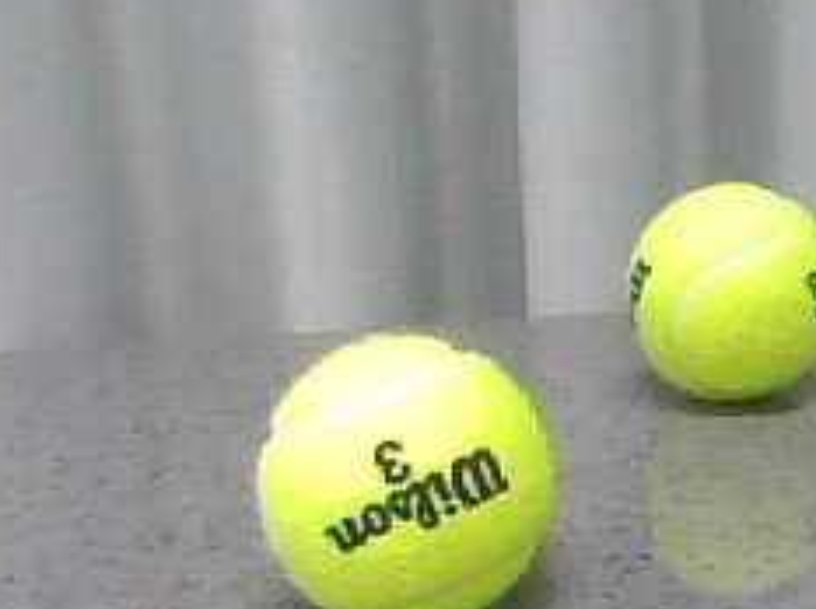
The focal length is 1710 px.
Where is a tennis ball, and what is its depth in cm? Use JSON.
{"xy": [404, 456], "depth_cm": 36.5}
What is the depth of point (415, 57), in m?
0.66
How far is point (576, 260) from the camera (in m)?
0.67
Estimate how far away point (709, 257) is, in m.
0.52
